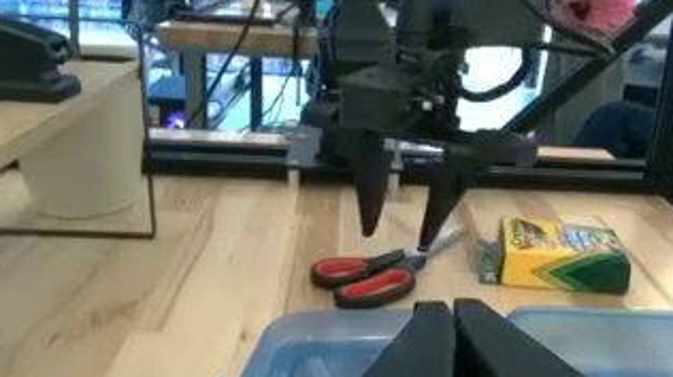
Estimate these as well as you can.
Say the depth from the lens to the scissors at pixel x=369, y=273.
21.0 in
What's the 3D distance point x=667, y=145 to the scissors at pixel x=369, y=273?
15.9 in
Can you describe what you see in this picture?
A robot gripper hangs over a wooden table holding red-and-black-handled scissors, a yellow and green crayon box and translucent bluish plastic containers, with another gripper's dark fingers at the bottom edge.
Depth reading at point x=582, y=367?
16.8 in
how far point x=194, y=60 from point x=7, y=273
59.8 in
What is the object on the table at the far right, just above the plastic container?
A yellow and green crayon box
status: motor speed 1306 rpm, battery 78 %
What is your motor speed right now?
1306 rpm
